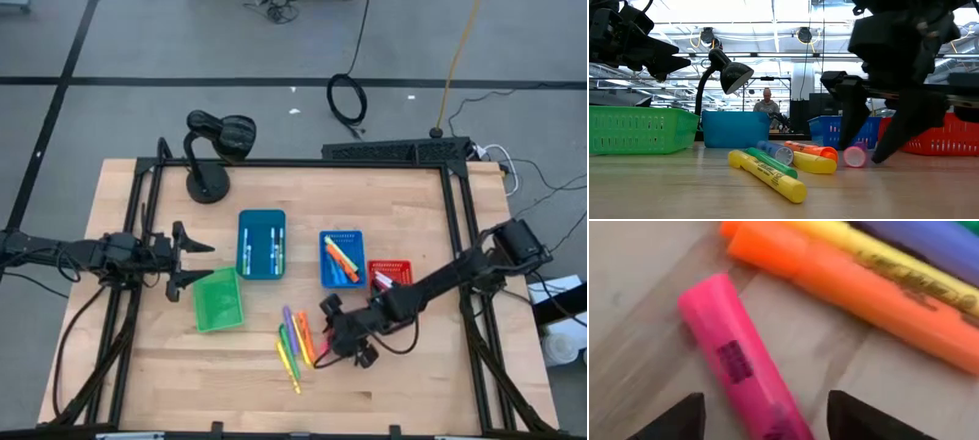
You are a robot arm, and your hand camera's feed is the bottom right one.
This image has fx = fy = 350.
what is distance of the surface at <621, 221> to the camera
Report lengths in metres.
Its depth is about 0.112 m.
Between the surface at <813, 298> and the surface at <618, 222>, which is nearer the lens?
It looks like the surface at <618, 222> is nearer.
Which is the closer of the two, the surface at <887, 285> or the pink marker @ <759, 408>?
It's the pink marker @ <759, 408>.
